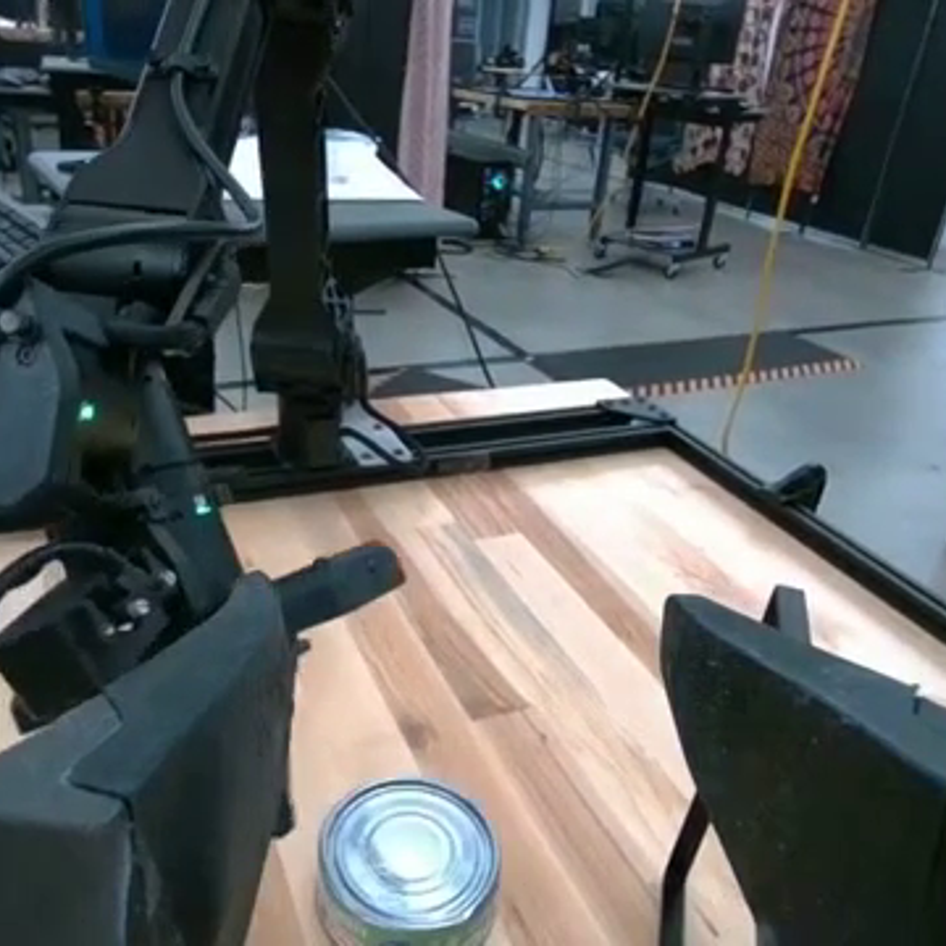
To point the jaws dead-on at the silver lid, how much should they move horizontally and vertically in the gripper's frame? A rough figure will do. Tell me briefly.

0 inches left and 9 inches down.

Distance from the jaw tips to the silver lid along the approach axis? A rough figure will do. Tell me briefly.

Around 8 inches to go.

